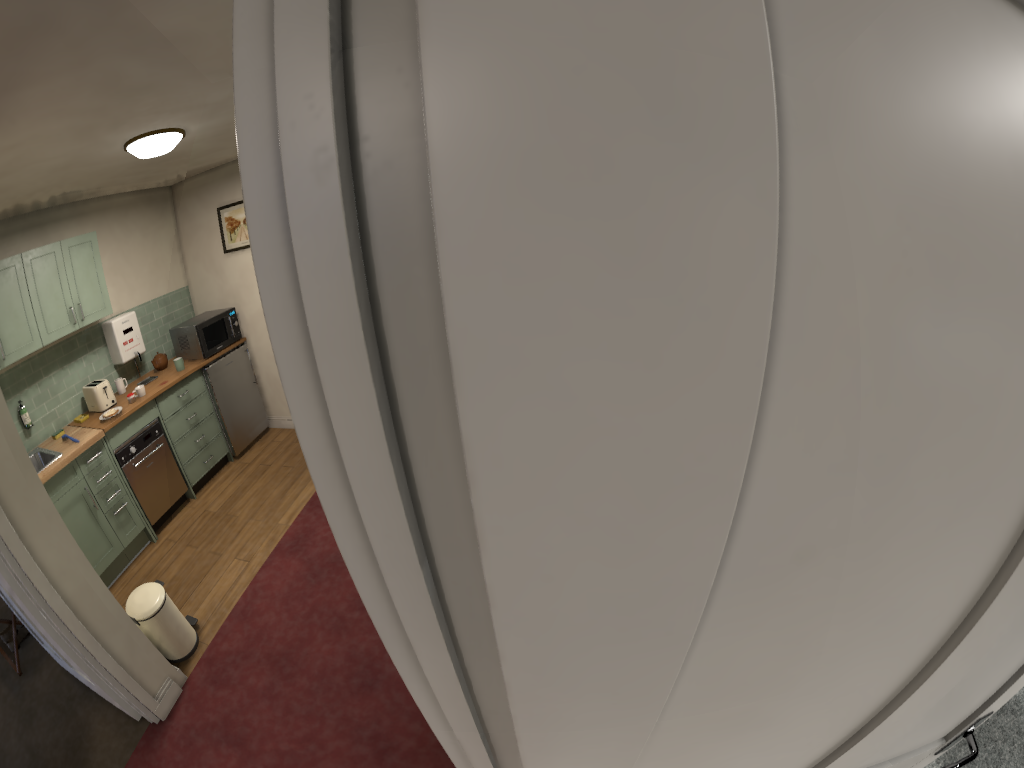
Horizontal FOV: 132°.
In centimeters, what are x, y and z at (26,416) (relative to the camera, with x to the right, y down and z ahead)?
(-309.7, 20.7, 160.2)

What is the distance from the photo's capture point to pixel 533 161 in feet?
0.38

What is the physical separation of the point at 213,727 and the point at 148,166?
317.9 cm

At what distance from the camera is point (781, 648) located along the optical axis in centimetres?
20.9

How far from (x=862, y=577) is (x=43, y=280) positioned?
135.56 inches

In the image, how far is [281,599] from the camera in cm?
194.6

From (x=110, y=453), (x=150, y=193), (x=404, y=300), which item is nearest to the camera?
(x=404, y=300)

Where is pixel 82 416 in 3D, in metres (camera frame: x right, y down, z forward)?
(-2.971, 0.225, 2.047)

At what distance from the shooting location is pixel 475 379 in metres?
0.15

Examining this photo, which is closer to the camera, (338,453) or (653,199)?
(653,199)

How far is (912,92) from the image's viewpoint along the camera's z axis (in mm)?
87

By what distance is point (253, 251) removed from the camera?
0.18 m

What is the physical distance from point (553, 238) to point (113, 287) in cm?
390.0

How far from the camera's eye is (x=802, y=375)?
14.1 cm

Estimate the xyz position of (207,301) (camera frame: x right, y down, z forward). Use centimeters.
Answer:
(-272.7, -73.9, 329.0)

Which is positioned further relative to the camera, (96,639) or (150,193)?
(150,193)

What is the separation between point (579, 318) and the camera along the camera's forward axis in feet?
0.43

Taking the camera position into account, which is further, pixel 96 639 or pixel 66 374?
pixel 66 374

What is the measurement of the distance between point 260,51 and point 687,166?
0.19 meters

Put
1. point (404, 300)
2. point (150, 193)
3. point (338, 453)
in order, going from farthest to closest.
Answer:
point (150, 193) → point (338, 453) → point (404, 300)

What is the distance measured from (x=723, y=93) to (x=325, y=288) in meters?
0.16

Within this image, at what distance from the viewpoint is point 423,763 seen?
3.945ft

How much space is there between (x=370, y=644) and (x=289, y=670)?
417 millimetres
